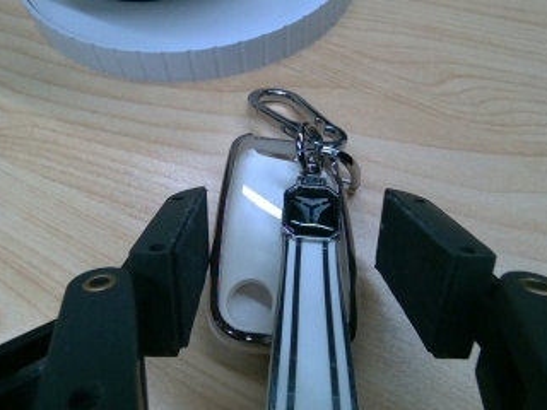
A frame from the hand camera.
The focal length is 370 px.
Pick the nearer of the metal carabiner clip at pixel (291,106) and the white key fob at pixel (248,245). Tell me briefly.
Should be the white key fob.

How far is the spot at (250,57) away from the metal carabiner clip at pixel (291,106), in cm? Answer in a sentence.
It's about 2.7 cm.

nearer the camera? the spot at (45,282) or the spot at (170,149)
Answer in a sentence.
That's the spot at (45,282).

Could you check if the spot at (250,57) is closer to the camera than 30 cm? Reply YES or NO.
YES

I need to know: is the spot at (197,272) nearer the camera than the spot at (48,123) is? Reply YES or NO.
YES

